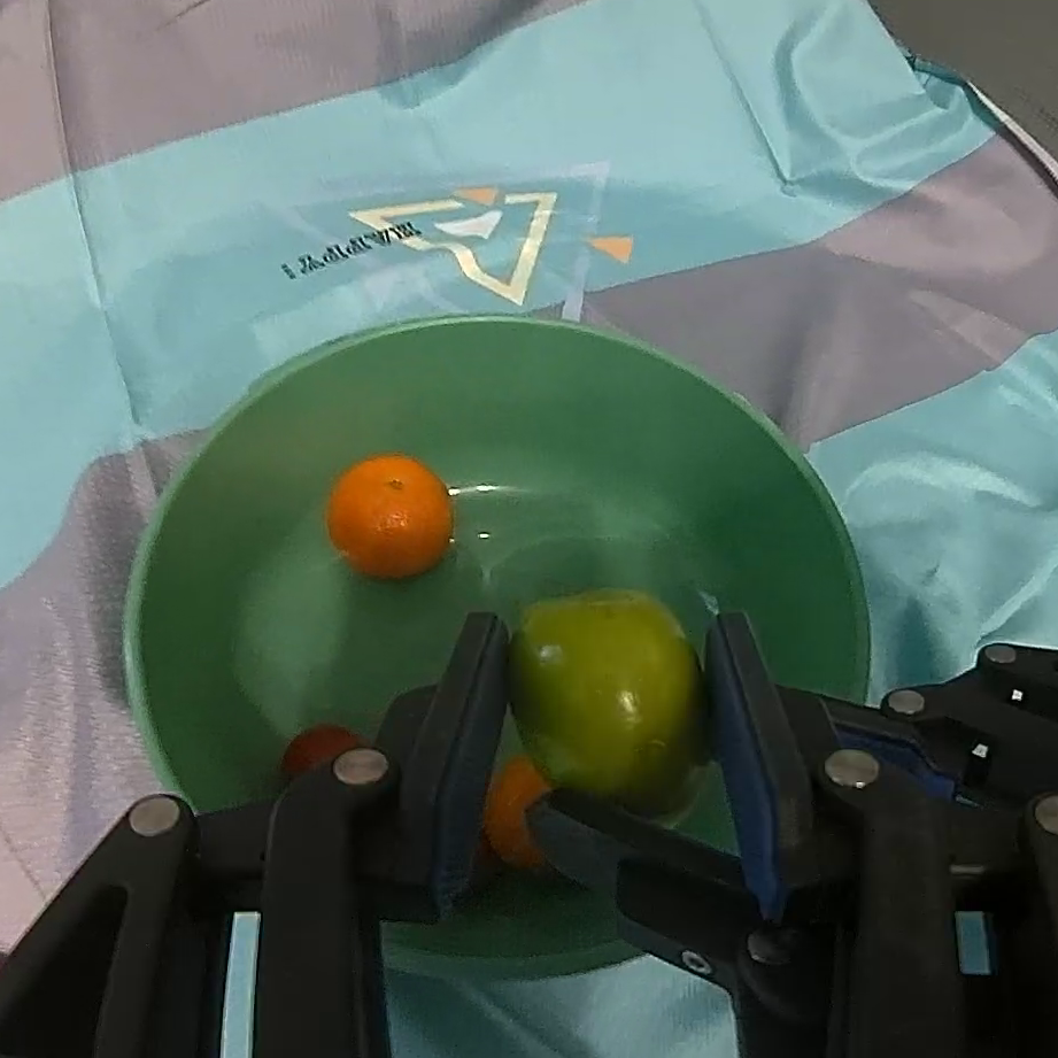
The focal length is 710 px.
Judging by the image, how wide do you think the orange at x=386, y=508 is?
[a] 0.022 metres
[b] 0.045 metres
[b]
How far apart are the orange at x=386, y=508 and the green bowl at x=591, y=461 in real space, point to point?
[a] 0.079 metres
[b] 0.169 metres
[a]
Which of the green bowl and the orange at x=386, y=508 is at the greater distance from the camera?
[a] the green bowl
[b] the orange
[a]
